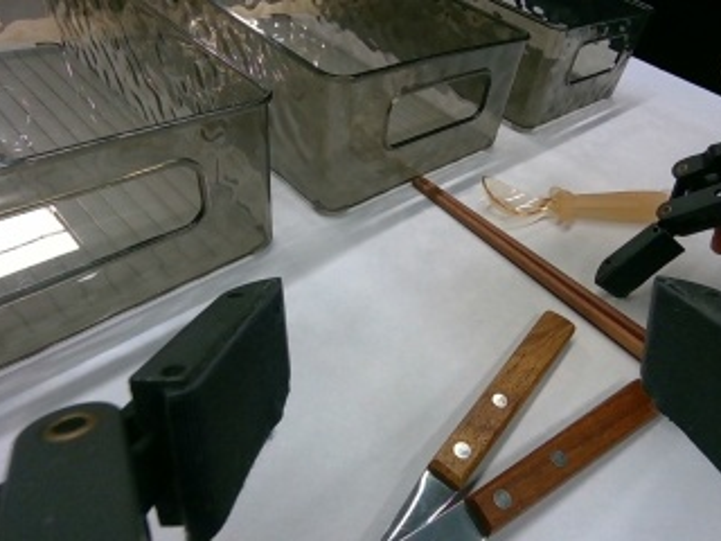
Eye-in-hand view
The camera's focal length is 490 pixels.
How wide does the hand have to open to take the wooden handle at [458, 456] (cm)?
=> 1.3 cm
